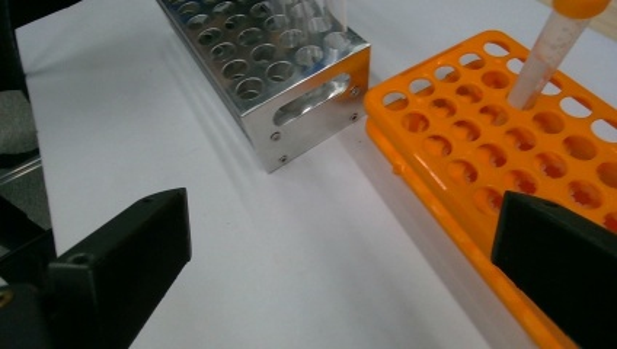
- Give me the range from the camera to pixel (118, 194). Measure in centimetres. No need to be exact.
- 27 cm.
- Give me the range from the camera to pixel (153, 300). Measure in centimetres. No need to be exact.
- 7 cm.
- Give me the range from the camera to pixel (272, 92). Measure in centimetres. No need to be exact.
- 20 cm.
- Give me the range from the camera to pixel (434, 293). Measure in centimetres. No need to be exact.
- 20 cm.
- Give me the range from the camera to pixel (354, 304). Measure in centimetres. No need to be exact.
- 21 cm.
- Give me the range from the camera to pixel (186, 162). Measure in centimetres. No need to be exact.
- 28 cm.
